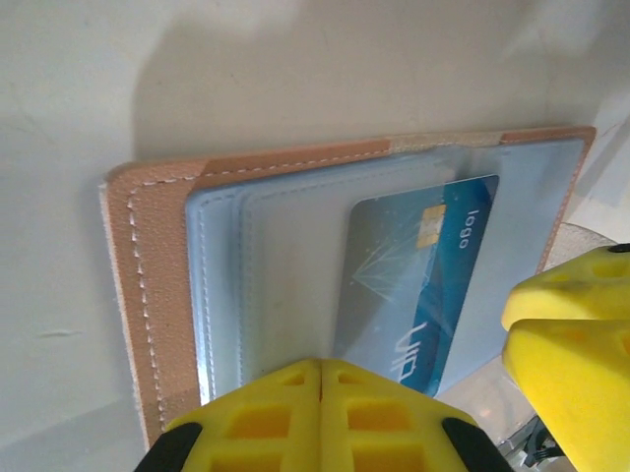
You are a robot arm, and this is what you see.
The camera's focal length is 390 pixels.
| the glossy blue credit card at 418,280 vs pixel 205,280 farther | the glossy blue credit card at 418,280 |
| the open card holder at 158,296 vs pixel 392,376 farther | pixel 392,376 |
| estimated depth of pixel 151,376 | 7.4 cm |
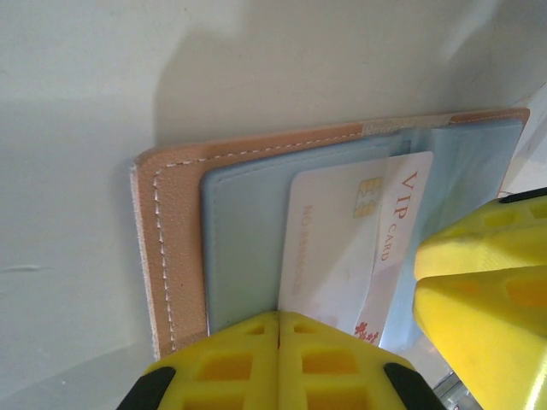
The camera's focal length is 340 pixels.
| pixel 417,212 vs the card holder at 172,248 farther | pixel 417,212 |
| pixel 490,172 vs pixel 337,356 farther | pixel 490,172 |
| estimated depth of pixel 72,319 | 6.6 cm |
